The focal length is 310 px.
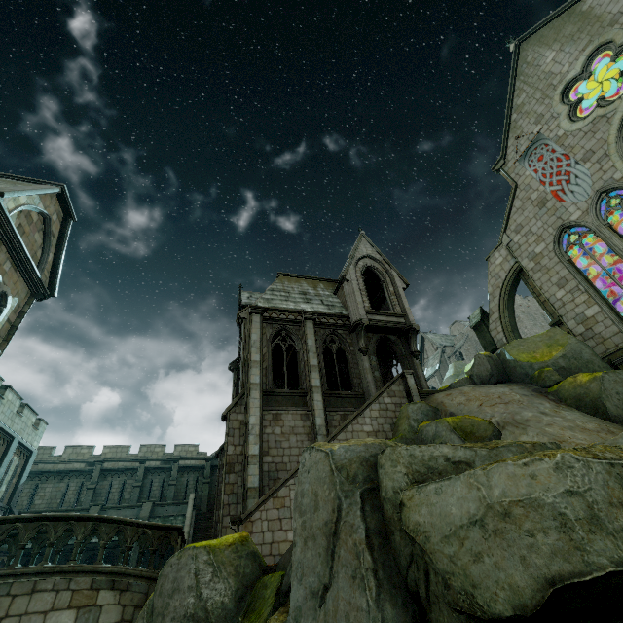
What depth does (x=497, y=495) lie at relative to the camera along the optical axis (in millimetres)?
3377

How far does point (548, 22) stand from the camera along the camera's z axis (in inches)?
748

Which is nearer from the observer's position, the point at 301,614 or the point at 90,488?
the point at 301,614

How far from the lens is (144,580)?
28.4ft

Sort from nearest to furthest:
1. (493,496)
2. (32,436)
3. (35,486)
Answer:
(493,496) → (32,436) → (35,486)

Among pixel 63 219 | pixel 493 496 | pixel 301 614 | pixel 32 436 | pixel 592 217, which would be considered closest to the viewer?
pixel 493 496

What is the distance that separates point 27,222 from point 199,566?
17918 millimetres

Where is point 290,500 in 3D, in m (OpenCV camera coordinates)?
(-0.76, 6.92, 11.38)

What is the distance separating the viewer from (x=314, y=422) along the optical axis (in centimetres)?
1566

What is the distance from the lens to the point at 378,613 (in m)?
4.21

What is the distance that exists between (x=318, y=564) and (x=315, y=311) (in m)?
16.0

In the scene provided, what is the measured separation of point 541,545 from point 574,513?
1.47 ft

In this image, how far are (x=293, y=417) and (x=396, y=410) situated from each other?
5.12 meters

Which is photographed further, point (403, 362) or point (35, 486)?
point (35, 486)

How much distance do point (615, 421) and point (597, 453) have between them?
9.98m

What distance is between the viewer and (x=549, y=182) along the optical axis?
59.0ft

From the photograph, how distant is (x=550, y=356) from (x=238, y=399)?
48.1 feet

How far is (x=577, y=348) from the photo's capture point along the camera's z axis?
1402 centimetres

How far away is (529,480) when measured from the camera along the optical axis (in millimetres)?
3246

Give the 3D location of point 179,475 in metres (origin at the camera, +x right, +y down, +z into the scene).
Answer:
(-12.21, 15.18, 28.83)

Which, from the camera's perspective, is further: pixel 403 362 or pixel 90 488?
pixel 90 488

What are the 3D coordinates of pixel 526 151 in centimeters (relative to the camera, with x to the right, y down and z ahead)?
(1352, -1009, 1962)

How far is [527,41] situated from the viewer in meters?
20.4
